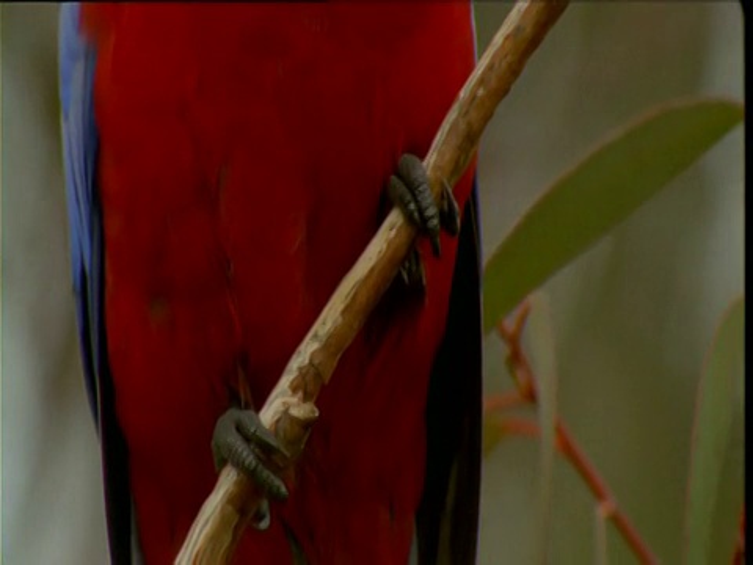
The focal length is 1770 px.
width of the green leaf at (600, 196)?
0.015m
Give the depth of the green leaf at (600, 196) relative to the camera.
0.377m
